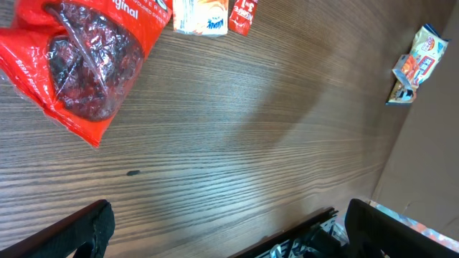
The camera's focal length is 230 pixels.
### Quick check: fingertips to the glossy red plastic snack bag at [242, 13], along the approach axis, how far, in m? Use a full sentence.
The forward distance from the fingertips along the gripper's axis to the glossy red plastic snack bag at [242, 13] is 0.219 m.

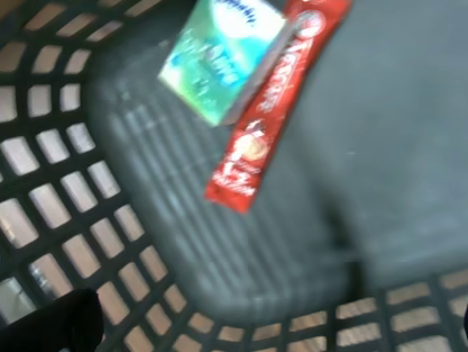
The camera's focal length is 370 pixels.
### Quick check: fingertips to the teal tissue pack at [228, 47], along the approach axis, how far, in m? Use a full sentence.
The forward distance from the fingertips along the gripper's axis to the teal tissue pack at [228, 47] is 0.144 m.

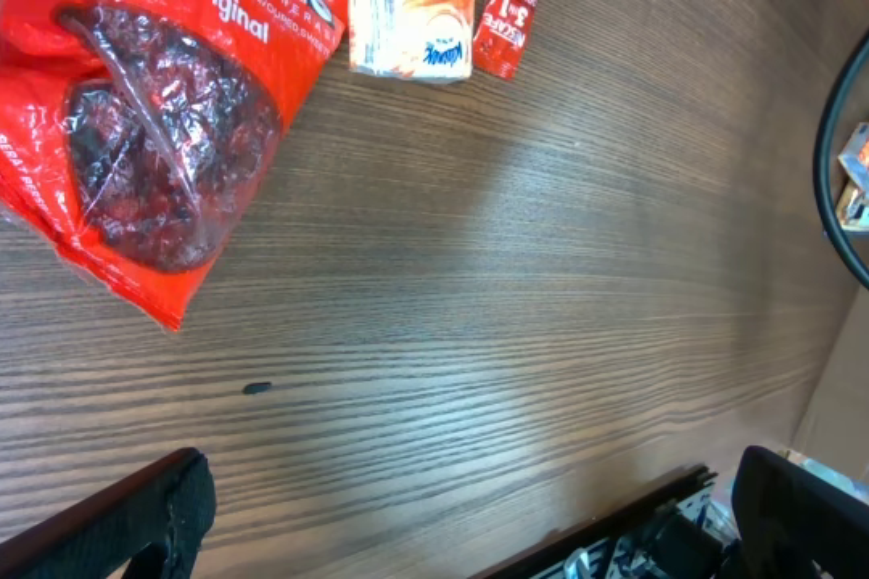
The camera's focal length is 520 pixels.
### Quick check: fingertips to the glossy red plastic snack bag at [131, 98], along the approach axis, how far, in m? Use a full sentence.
The forward distance from the fingertips along the gripper's axis to the glossy red plastic snack bag at [131, 98] is 0.075 m.

